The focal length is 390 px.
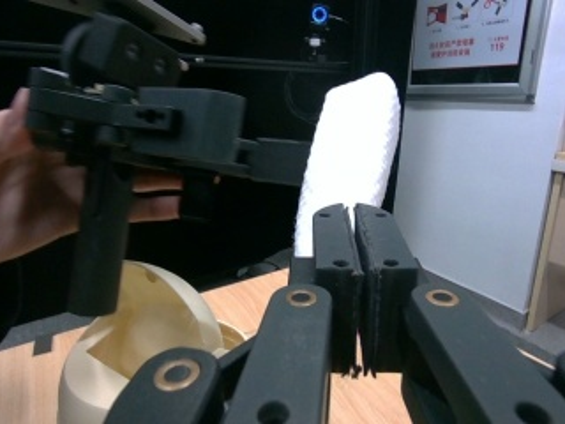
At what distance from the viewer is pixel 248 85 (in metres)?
1.517

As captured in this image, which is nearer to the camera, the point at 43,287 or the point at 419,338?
the point at 419,338

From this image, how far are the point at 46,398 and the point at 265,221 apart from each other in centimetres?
121.9

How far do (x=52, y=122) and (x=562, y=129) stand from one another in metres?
1.554

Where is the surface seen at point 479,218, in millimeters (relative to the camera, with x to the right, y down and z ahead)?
(844, 26, 1572)

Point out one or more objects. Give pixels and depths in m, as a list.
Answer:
- towel (350, 151): 0.137 m

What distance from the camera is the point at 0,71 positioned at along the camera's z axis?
1.075 m

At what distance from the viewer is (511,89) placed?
137.7 centimetres

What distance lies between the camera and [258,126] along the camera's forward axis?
5.185 feet

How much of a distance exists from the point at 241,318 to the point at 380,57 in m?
1.455

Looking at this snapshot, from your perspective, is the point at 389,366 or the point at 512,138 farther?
the point at 512,138

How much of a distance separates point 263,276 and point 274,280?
23 mm

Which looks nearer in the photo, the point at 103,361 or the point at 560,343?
the point at 103,361

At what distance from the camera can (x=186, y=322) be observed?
253mm

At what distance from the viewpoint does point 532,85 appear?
51.59 inches

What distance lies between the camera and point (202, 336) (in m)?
0.245

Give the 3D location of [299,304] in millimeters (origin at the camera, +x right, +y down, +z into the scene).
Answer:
(3, 16, 68)

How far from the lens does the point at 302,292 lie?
71 mm
